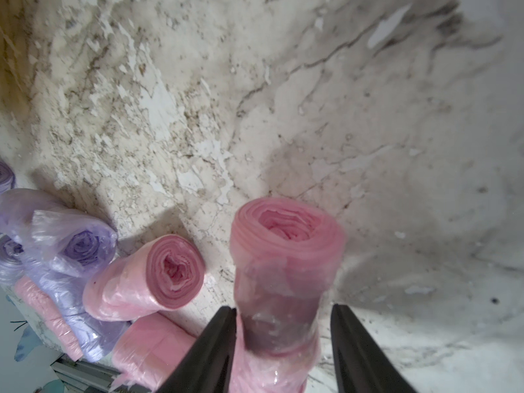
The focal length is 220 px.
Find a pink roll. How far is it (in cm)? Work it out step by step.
Position in the image: (150, 281)
Opposite edges: (130, 256), (157, 310)
Apparent span = sqrt((157 - 130)^2 + (310 - 256)^2) = 60 px
Real span: about 3.2 cm
Distance = focal length * real span / apparent span = 220 * 3.2 / 60 = 11.7 cm
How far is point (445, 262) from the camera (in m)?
0.08
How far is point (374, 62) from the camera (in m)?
0.07
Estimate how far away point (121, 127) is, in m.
0.12
